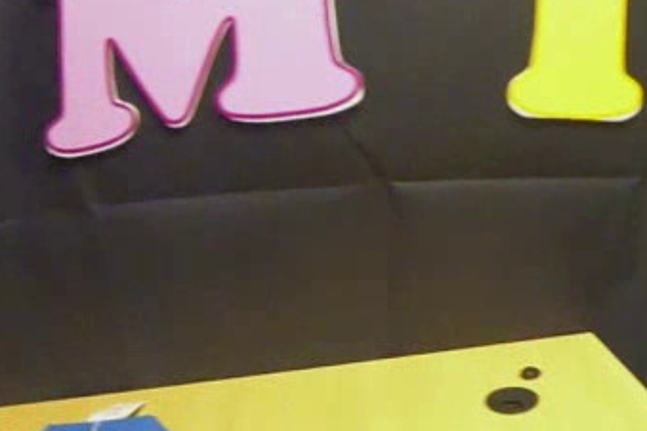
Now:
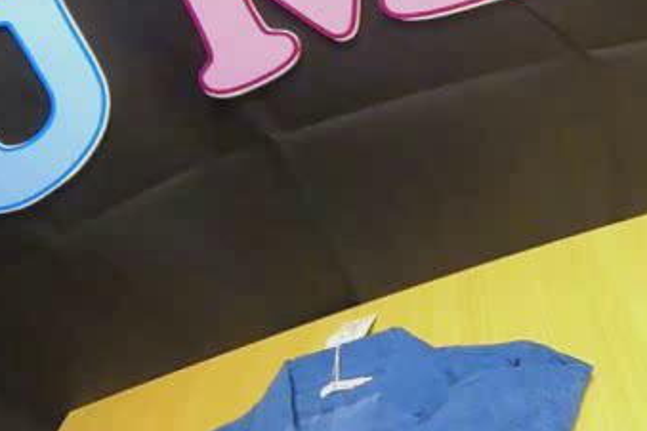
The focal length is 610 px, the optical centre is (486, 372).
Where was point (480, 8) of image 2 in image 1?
[301, 121]
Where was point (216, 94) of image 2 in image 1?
[55, 151]
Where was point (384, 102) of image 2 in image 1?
[195, 195]
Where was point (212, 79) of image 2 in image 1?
[56, 136]
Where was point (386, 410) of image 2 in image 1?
out of view
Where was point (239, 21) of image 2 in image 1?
[95, 85]
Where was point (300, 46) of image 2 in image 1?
[137, 124]
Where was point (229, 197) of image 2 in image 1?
[40, 254]
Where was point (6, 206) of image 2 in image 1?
out of view
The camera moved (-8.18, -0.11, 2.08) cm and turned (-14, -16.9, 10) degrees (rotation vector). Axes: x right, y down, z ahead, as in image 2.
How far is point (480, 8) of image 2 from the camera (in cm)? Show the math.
Match in image 1: (301, 121)
Lens distortion: too large to triangulate
Estimated depth ≈ 49.7 cm
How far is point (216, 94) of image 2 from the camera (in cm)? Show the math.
Match in image 1: (55, 151)
Lens distortion: too large to triangulate
Estimated depth ≈ 52.9 cm
